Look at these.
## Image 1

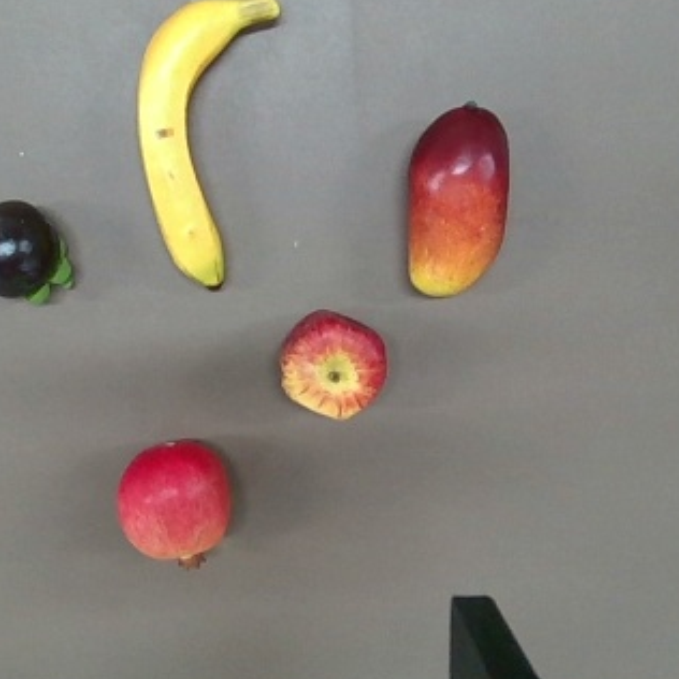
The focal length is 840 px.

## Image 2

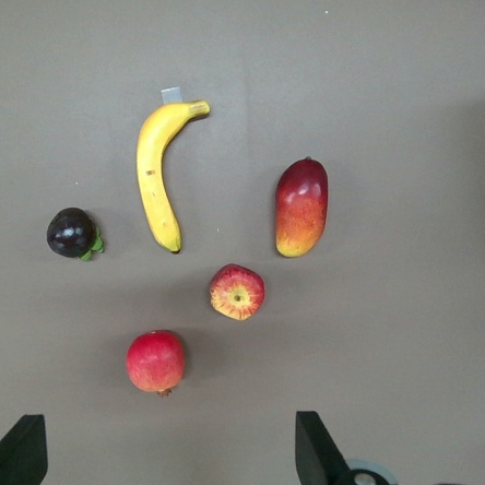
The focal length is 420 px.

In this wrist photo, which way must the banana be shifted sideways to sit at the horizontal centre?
right
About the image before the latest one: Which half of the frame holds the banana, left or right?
left
